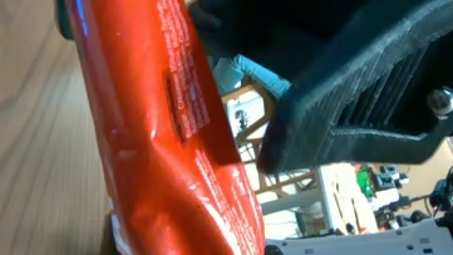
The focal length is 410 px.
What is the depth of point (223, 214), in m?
0.06
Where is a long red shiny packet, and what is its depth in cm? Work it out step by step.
Position in the image: (187, 211)
Endpoints: (97, 132), (220, 100)
Apparent span = sqrt((220 - 97)**2 + (132 - 100)**2) = 127 px
Physical span ~ 2.0 cm
Distance from the camera = focal length * physical span / apparent span = 410 * 2.0 / 127 = 6.5 cm
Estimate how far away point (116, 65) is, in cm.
5.5
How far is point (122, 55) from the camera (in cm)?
5.5
